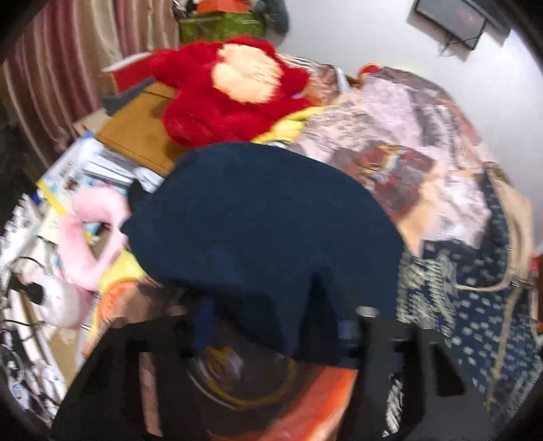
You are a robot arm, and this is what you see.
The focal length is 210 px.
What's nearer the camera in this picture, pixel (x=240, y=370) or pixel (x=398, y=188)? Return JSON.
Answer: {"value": "pixel (x=240, y=370)"}
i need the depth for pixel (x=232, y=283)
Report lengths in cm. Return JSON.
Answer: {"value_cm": 10.2}
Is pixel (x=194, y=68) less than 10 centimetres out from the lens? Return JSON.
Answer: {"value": false}
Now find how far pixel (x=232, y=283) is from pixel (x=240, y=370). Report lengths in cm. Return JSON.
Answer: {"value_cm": 5.6}
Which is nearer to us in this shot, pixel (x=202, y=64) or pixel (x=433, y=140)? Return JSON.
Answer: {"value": "pixel (x=202, y=64)"}
